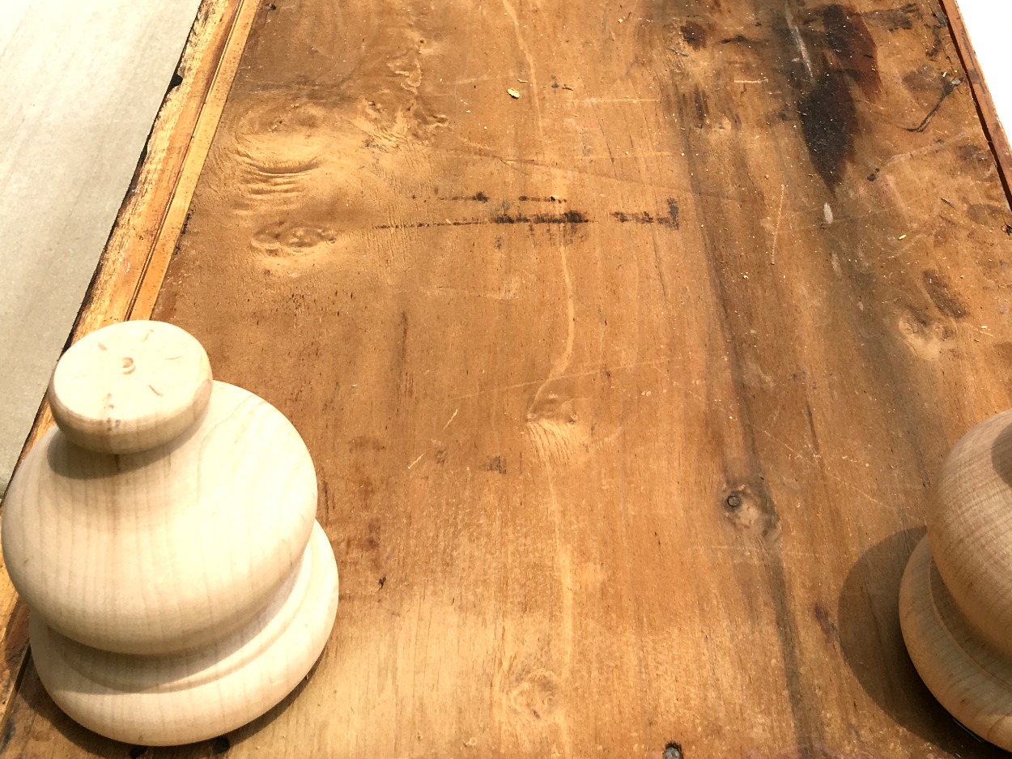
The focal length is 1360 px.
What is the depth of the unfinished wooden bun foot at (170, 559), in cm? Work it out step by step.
Edge pixels: (165, 322), (165, 746)
True span ≈ 25.8 cm
Span in the image = 746 - 322 = 424 px
Depth = focal length × true span / span in the image = 1360 × 25.8 / 424 = 82.8 cm
